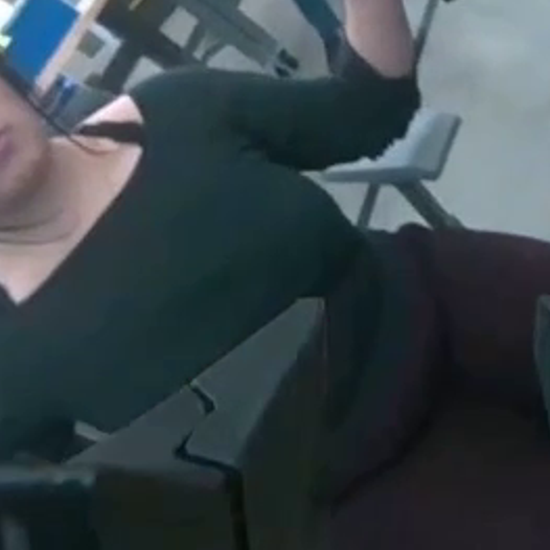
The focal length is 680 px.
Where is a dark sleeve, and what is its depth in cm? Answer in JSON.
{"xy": [318, 124], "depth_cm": 78.8}
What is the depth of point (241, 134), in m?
0.775
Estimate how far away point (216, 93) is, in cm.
77.4
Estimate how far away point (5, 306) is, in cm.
69.8
